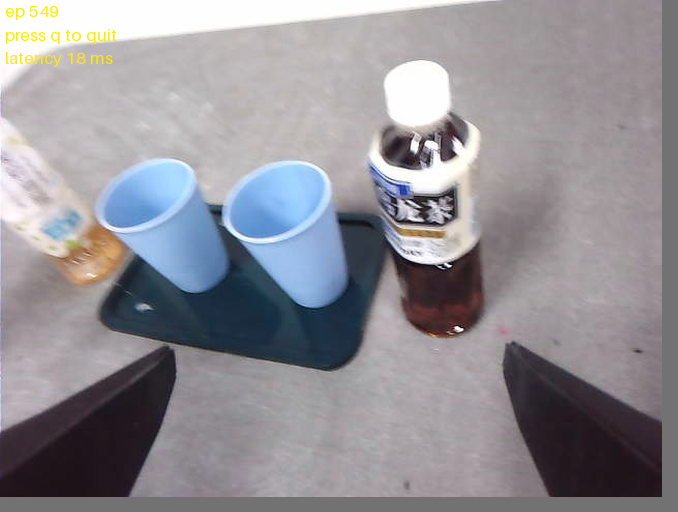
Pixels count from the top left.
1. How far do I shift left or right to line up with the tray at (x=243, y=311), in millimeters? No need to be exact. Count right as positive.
-87
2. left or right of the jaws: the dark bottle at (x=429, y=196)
right
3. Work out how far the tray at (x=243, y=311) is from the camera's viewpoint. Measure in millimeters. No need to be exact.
422
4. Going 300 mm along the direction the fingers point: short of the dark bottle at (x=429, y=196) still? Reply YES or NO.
NO
